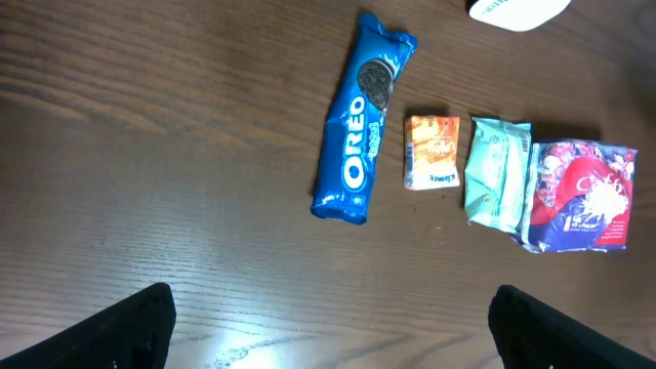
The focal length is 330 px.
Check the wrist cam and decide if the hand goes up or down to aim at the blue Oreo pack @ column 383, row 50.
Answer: up
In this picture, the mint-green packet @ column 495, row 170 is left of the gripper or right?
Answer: right
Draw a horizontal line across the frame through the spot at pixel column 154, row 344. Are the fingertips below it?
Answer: no
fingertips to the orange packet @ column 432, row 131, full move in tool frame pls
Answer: right 101 millimeters; down 25 millimeters; forward 250 millimeters
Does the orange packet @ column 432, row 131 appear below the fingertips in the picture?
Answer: no
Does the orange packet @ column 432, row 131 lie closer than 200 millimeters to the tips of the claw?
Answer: no
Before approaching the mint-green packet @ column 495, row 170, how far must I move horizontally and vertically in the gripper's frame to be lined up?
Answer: right 179 millimeters; down 72 millimeters
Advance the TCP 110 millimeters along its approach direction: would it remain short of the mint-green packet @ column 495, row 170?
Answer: yes
